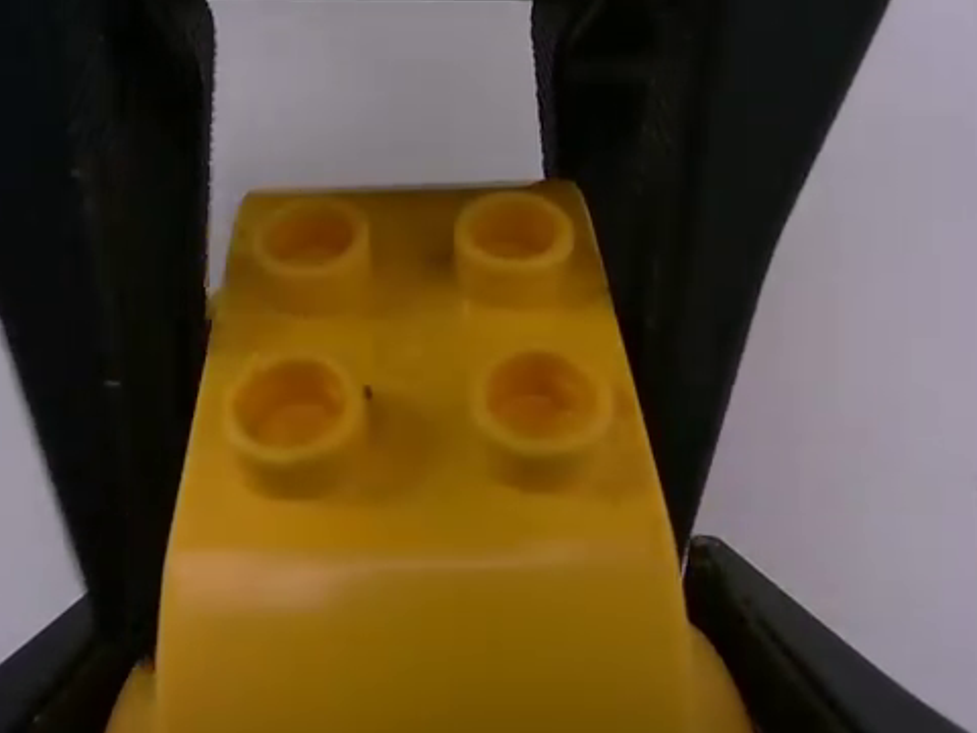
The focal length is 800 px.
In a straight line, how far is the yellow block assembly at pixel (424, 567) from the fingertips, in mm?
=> About 49 millimeters
